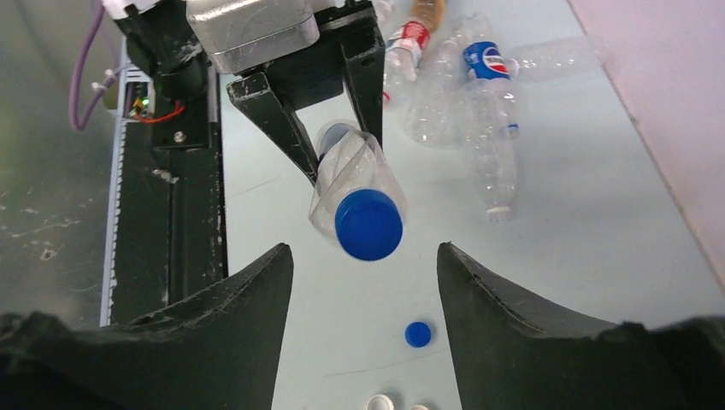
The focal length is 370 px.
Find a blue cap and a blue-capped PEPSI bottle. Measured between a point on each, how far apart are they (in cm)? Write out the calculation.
Blue cap: at (368, 222), depth ≈ 15.4 cm
Blue-capped PEPSI bottle: at (489, 80), depth ≈ 57.6 cm
Gap in the image plane ≈ 28.0 cm
Depth gap = 57.6 − 15.4 = 42.2 cm
Distance = √(gap in the image plane² + depth gap²) = √(28.0² + 42.2²) = 50.6 cm
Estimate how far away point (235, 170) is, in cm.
49.7
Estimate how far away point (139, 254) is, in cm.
43.0
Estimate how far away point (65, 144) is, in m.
0.467
